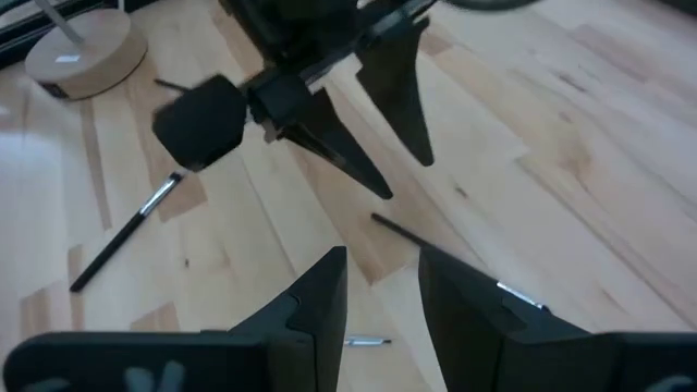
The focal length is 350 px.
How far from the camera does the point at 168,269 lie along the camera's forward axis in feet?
0.961

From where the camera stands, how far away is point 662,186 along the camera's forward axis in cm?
26.0

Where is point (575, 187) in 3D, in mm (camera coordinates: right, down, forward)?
(175, -8, 271)

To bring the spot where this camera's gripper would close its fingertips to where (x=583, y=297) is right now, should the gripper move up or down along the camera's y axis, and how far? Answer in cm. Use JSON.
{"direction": "down", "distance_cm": 4.8}

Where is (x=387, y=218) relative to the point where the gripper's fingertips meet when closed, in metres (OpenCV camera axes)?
(0.020, -0.002, 0.175)

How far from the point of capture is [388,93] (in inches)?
7.98

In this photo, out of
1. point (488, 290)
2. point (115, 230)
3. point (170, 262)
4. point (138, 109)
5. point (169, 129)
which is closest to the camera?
point (488, 290)

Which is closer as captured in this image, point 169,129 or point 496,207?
point 169,129

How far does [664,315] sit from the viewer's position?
0.718ft

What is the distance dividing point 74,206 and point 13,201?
78mm

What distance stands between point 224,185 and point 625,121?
13.94 inches

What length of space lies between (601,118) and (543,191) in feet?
0.305

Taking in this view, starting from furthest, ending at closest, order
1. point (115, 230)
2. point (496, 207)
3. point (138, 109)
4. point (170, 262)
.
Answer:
point (138, 109) → point (115, 230) → point (170, 262) → point (496, 207)

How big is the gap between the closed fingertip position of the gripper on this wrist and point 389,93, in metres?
0.122

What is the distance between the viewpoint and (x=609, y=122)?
29.6 centimetres

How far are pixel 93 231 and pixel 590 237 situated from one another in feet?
1.372

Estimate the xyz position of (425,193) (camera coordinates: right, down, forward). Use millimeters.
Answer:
(62, -4, 291)

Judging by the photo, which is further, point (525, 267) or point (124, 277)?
point (124, 277)

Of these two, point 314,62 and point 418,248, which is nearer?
point 314,62

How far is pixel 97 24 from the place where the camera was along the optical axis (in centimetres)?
45.9

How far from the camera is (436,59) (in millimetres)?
369

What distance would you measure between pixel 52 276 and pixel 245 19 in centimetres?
29.7

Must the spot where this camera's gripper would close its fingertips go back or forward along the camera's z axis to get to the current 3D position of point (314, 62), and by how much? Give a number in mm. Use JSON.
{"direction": "forward", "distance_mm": 66}

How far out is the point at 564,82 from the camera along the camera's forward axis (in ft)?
1.069

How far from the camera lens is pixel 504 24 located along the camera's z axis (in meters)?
0.379

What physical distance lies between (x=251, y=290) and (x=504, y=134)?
0.817 ft

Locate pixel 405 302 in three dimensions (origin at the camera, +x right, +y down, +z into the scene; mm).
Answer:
(40, 74, 249)
